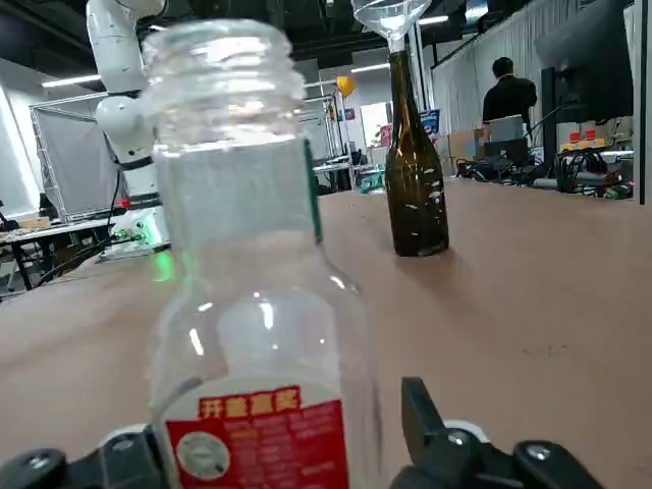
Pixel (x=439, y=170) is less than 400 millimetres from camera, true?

No

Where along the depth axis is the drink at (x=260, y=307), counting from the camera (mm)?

107 millimetres

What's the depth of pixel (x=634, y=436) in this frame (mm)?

207 millimetres

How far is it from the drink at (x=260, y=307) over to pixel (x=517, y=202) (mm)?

886 millimetres

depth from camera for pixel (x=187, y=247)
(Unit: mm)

111 millimetres

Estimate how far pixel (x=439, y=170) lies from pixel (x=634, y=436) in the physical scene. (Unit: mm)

430 millimetres

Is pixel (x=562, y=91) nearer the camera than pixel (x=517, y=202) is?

No

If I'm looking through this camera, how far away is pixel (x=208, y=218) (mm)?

108 millimetres

